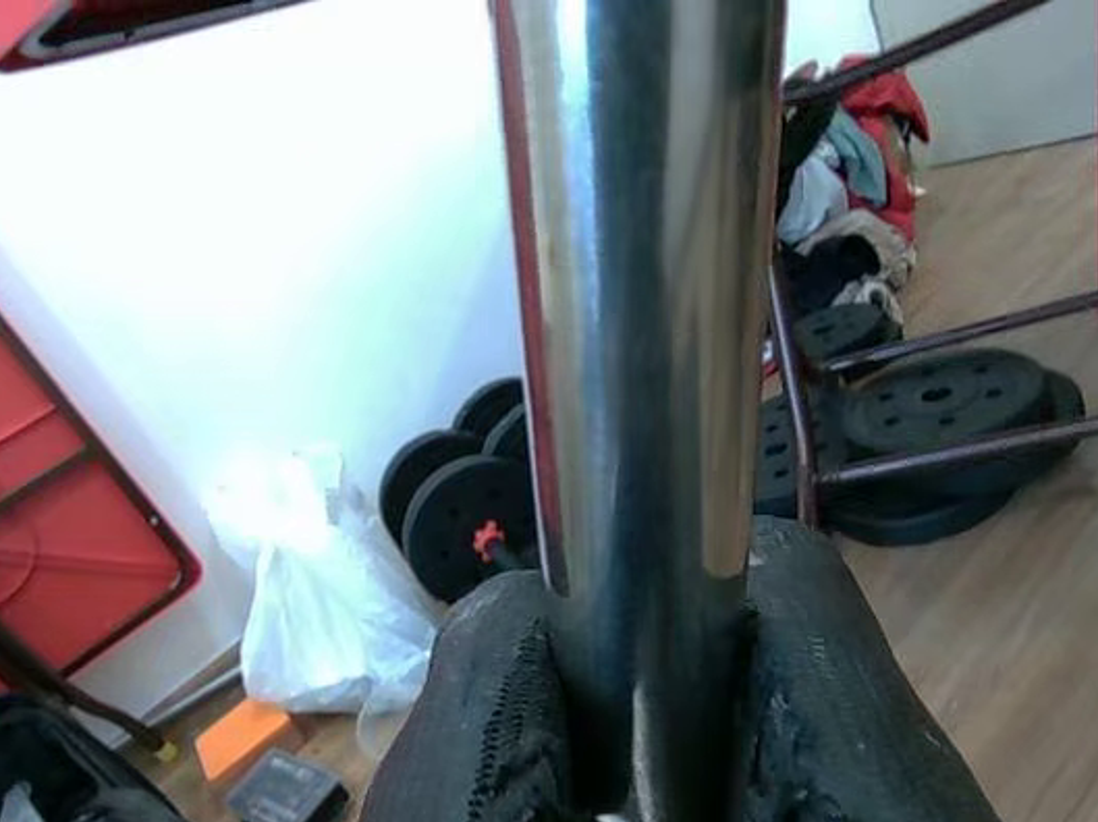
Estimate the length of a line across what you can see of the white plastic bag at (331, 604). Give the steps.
Physical span: about 33.5 cm
Endpoints: (300, 453), (353, 711)
Span in the image = sqrt((353 - 300)^2 + (711 - 453)^2) = 263 px
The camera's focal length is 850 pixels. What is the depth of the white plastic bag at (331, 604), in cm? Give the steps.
Distance from the camera = focal length * physical span / span in the image = 850 * 33.5 / 263 = 108.3 cm
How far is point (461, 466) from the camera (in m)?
1.05
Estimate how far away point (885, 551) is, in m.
0.88
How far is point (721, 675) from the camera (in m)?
0.07
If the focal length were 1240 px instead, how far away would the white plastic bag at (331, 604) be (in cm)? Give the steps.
Distance from the camera = focal length * physical span / span in the image = 1240 * 33.5 / 263 = 157.9 cm
